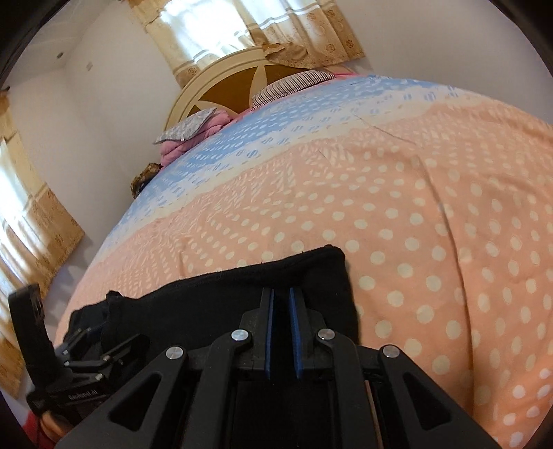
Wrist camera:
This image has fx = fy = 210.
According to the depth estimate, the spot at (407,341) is 3.2 in from the camera.
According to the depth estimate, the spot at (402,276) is 4.0 in from the camera.
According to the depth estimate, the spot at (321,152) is 10.2 in from the camera.
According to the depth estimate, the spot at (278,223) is 7.0 in from the camera.
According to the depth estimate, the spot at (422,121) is 9.1 in from the camera.
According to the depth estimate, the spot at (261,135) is 21.6 in from the camera.
